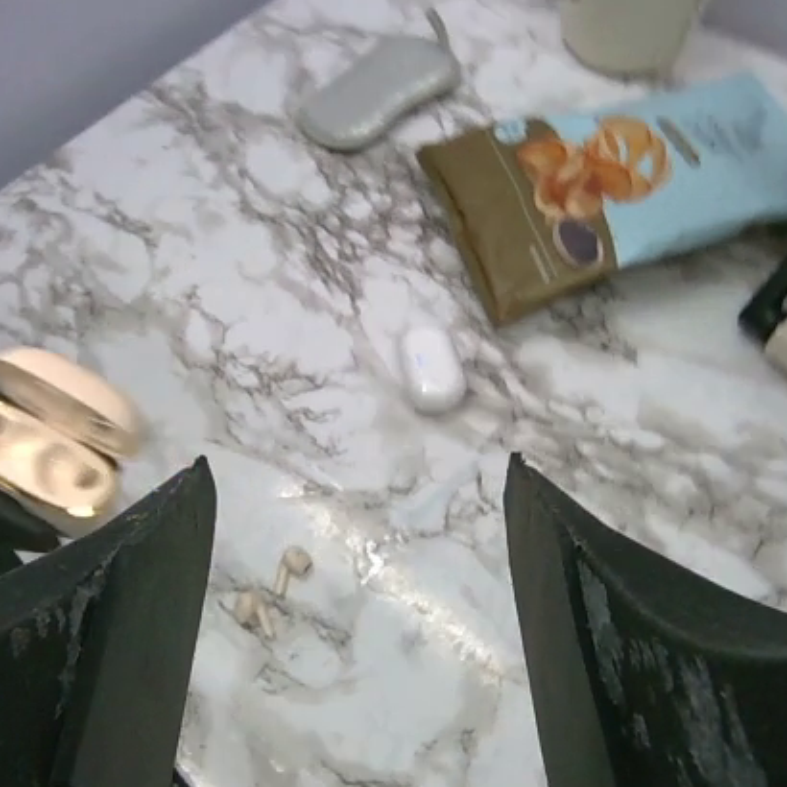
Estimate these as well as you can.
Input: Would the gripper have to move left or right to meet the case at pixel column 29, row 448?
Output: left
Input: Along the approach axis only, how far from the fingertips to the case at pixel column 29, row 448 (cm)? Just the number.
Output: 5.2
